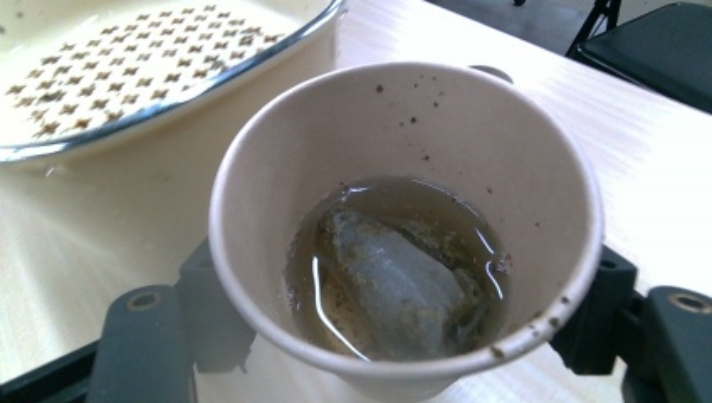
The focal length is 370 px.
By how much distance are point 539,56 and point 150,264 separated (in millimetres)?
363

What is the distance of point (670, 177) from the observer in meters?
0.243

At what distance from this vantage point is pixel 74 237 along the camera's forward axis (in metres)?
0.227

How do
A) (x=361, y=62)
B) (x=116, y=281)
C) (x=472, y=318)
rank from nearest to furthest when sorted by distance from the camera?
(x=472, y=318), (x=116, y=281), (x=361, y=62)

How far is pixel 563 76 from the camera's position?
0.318 m

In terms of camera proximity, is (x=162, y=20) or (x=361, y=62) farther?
(x=361, y=62)

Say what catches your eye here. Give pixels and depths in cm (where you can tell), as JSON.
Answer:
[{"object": "soaked tea bag", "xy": [390, 291]}, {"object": "cup", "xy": [403, 151], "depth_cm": 10.6}]

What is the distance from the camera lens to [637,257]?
8.13 inches

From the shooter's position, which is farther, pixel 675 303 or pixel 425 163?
pixel 425 163

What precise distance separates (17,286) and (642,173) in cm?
39.5

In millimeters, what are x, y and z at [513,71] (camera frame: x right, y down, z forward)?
(141, -116, 325)

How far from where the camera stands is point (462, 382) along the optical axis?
0.559ft

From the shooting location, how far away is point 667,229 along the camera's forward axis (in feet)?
0.716

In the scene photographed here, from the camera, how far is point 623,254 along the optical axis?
20.7 centimetres

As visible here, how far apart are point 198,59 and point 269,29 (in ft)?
0.120

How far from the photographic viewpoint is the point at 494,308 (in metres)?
0.087

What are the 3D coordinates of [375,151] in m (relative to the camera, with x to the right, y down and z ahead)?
(0.006, -0.014, 0.107)
